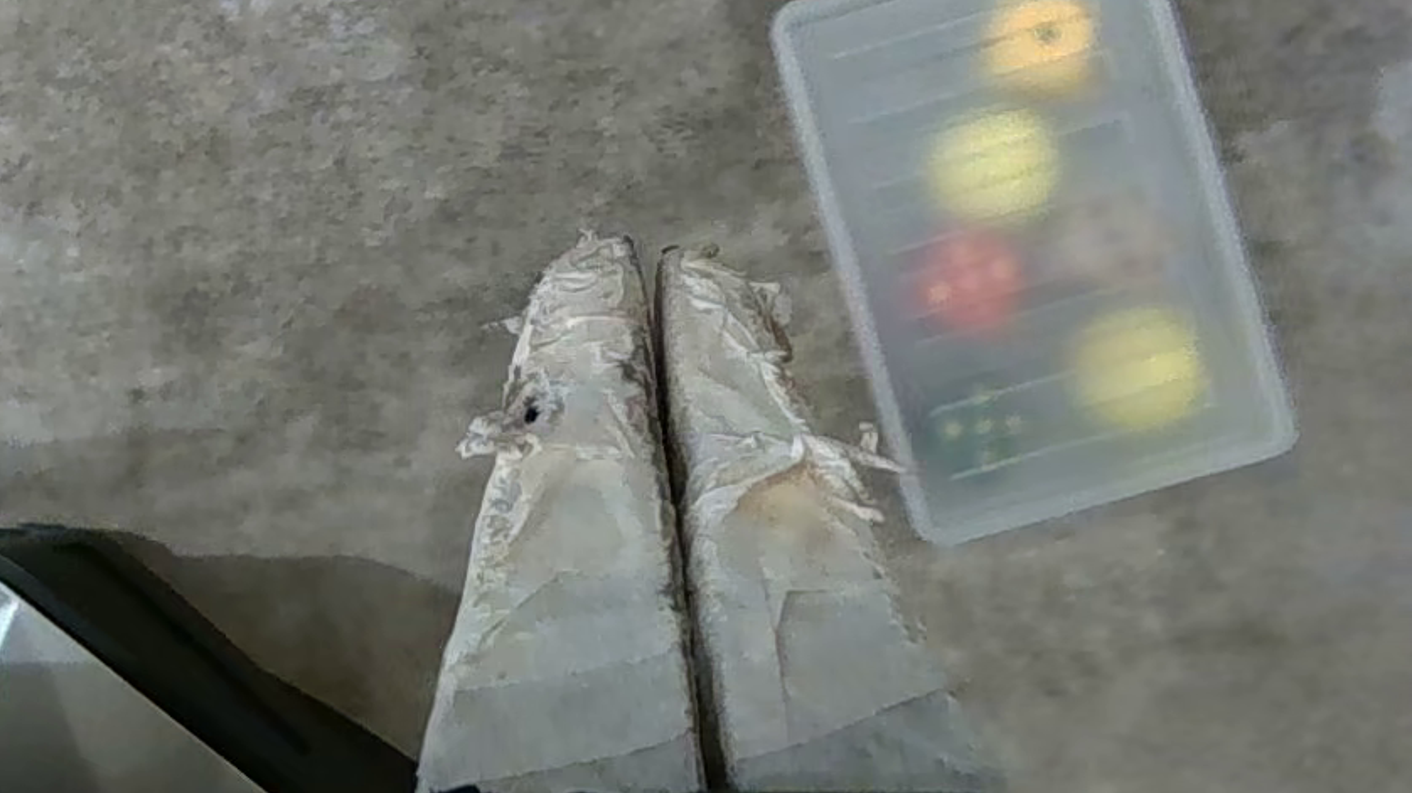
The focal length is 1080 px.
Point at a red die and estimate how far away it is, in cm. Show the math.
Position in the image: (964, 285)
Edges: (918, 263), (1017, 296)
Span in pixels = √((1017 - 918)² + (296 - 263)²) = 104 px
Physical span ≈ 5.2 cm
Depth = focal length · physical span / span in pixels = 1080 · 5.2 / 104 = 54.0 cm
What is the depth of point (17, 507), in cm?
62.9
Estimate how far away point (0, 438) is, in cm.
63.0
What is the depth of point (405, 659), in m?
0.619
